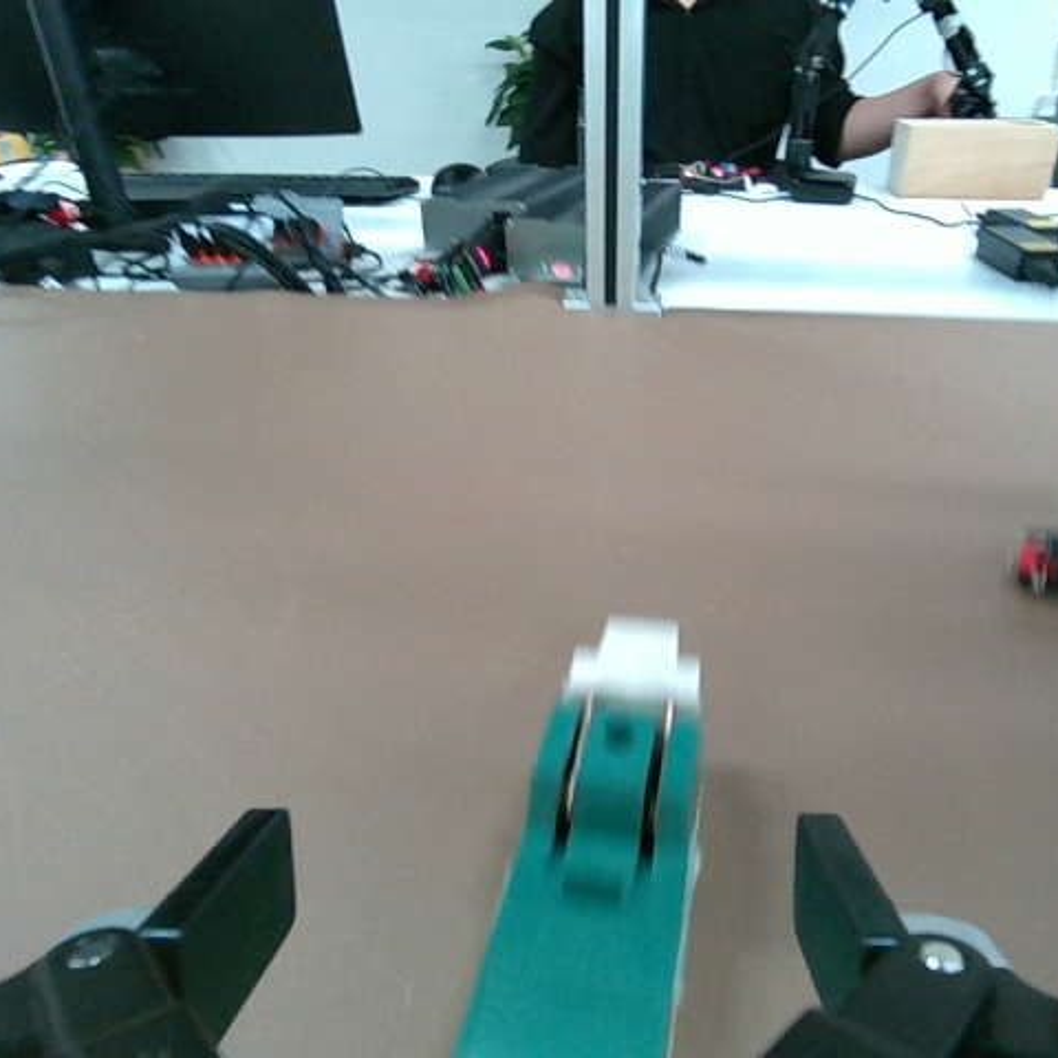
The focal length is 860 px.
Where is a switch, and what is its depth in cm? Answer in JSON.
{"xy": [596, 937], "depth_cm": 19.6}
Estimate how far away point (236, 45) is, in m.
0.906
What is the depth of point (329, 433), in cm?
50.5
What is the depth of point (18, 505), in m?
0.431
